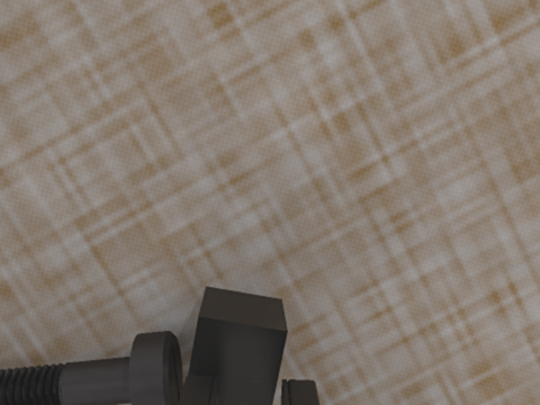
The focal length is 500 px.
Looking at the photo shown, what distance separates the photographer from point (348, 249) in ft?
0.61

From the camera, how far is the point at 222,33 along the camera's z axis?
0.558 feet

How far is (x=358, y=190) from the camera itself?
0.18 meters

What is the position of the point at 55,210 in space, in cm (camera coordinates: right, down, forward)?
(-7.6, 0.3, 17.8)

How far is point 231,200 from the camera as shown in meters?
0.18

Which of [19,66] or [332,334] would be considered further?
[332,334]

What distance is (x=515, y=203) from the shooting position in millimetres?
184

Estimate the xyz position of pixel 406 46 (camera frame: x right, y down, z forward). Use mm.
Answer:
(47, -54, 173)

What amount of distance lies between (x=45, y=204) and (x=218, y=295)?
0.228ft

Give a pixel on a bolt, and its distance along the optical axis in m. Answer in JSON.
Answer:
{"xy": [86, 379], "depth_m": 0.166}

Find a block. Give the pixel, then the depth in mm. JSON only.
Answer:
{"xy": [240, 344], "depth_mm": 159}

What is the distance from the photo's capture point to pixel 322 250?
0.605 ft

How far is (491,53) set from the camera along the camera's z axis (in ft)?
0.57

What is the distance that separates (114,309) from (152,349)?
0.095 feet

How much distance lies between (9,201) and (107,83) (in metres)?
0.06

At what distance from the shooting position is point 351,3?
170mm
